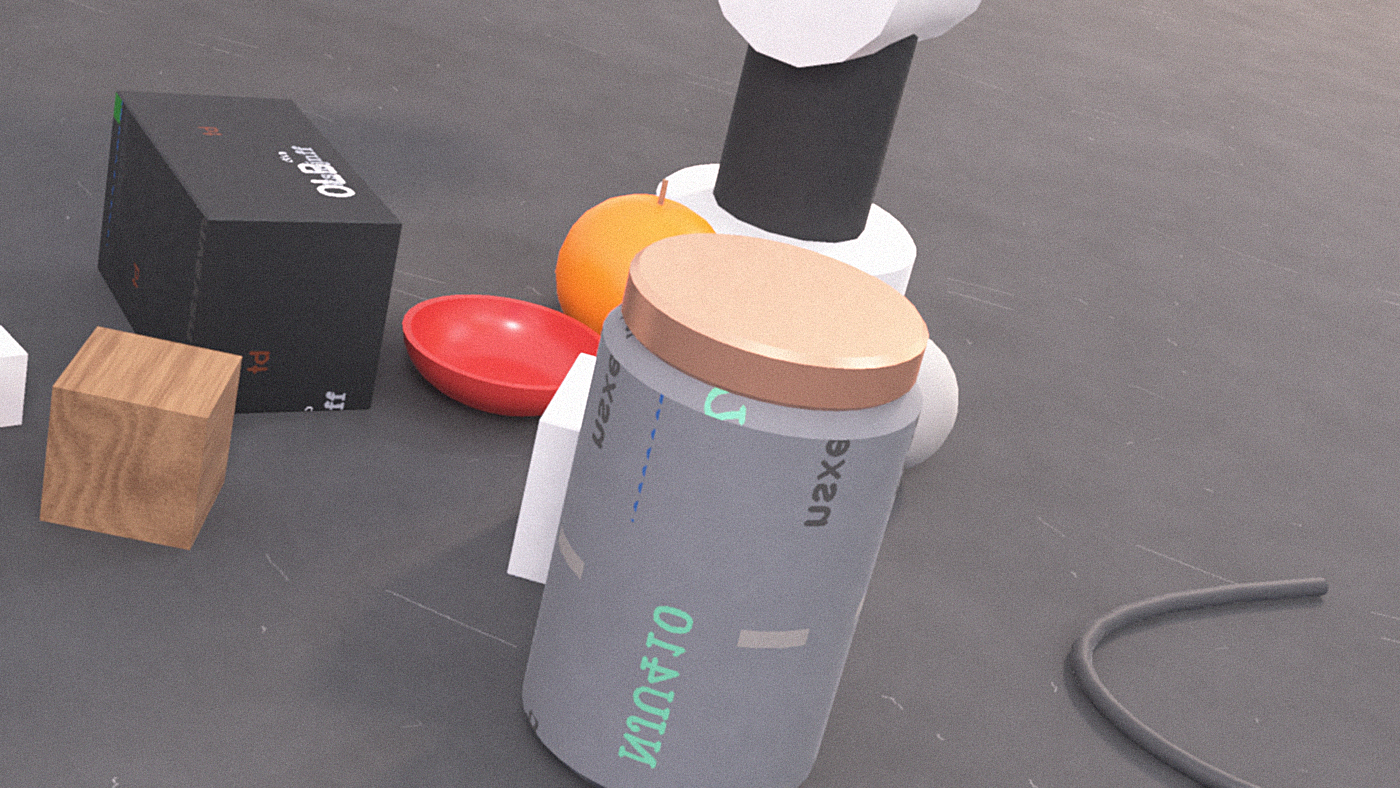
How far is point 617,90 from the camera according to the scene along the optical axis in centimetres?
114.1

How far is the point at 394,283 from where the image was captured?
0.817m

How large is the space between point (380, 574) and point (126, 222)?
0.200 m

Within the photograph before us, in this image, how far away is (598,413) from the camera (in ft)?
1.670

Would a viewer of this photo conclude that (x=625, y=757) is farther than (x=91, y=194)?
No

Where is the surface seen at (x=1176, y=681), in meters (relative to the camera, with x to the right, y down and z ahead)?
(0.160, 0.097, 0.663)

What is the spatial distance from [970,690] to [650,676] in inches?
6.05

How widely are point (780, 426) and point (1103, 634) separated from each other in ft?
0.776

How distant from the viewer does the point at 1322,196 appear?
4.210 feet

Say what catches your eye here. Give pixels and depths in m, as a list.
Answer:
- box (249, 245): 0.656 m
- cube (139, 437): 0.584 m

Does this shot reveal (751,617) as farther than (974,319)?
No

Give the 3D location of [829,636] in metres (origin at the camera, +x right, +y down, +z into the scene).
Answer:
(0.034, 0.064, 0.521)

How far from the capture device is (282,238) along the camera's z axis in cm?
66.0

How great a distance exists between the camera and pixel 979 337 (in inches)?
35.93

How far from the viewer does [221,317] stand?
66.3 centimetres

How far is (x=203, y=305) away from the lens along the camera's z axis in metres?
0.658

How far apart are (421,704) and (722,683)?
0.313 feet

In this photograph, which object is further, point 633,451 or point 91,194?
point 91,194
